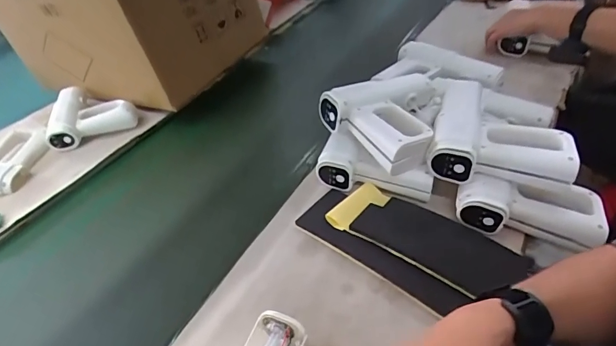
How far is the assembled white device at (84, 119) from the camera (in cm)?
90.4
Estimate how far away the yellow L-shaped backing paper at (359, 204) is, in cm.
60.4
